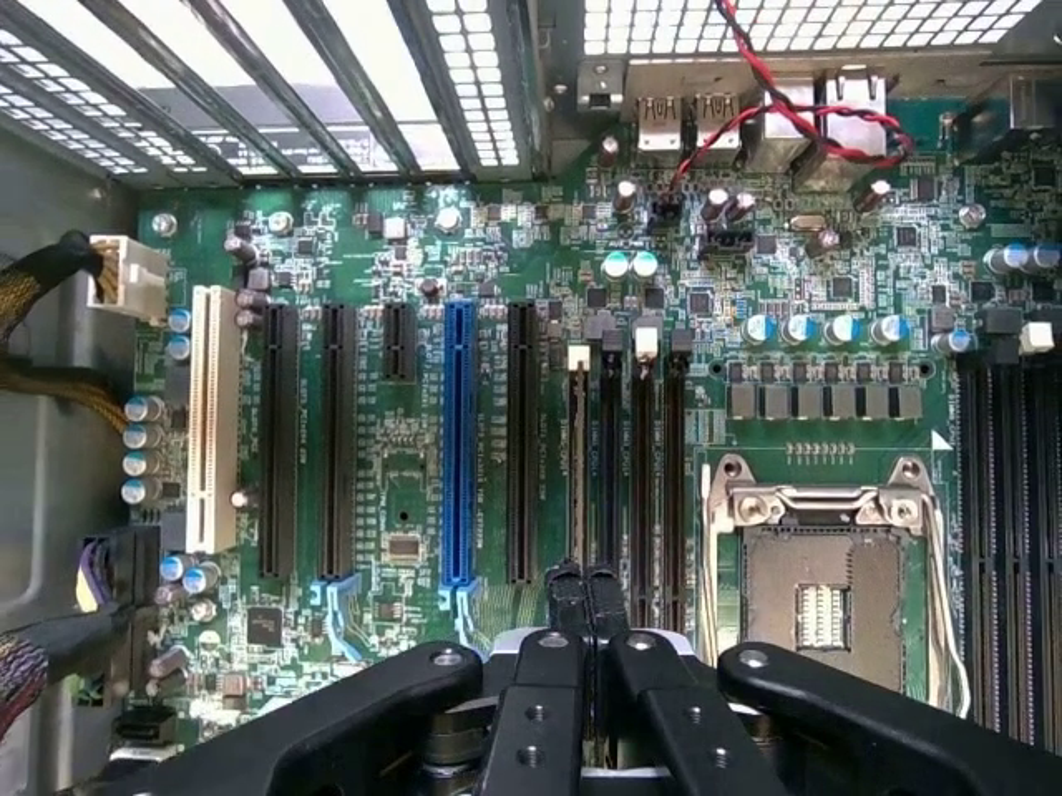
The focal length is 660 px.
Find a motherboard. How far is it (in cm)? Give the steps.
Position in the image: (428, 393)
Endpoints: (127, 442), (958, 405)
Size in the image = sqrt((958 - 127)^2 + (442 - 405)^2) = 832 px
Physical size: about 27.0 cm
Distance = focal length * physical size / size in the image = 660 * 27.0 / 832 = 21.4 cm
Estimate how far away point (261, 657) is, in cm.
21.8
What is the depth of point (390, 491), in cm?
21.7
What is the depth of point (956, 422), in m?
0.206
